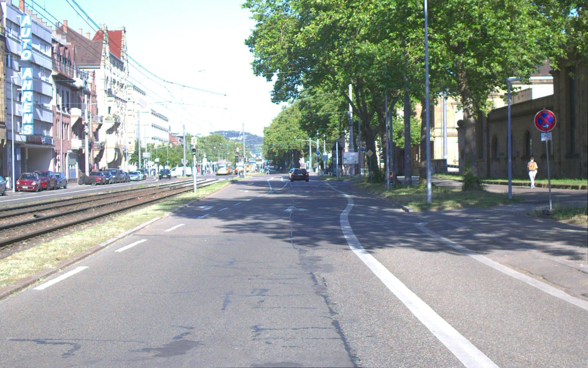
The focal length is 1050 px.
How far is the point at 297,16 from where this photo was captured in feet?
236

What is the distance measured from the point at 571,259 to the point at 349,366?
10.1m

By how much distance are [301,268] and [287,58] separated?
203ft

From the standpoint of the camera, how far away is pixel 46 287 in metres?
13.1

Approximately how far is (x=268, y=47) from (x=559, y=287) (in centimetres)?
5940

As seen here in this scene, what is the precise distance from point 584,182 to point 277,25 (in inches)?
1115

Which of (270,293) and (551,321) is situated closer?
(551,321)

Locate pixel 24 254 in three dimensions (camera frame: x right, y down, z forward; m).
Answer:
(-4.57, 1.25, 17.96)

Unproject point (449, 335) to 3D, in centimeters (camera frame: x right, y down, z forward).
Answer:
(146, 142, 973)

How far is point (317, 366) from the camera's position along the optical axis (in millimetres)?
8148

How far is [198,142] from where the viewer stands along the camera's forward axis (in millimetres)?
61851

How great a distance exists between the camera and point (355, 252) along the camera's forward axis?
19.5m

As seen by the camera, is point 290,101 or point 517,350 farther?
point 290,101

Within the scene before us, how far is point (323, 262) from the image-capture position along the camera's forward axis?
57.1ft

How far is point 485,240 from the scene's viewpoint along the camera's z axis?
22.3m

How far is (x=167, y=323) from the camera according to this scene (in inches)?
405

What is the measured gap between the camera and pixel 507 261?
1795 centimetres

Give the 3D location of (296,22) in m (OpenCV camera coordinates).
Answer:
(0.33, -10.68, 71.67)

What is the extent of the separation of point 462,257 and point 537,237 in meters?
4.00

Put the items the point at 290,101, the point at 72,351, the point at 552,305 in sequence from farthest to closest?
the point at 290,101 → the point at 552,305 → the point at 72,351

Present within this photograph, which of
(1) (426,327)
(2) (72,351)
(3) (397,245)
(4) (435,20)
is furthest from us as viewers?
(4) (435,20)

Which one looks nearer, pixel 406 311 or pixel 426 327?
pixel 426 327

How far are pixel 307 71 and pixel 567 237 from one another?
5664cm
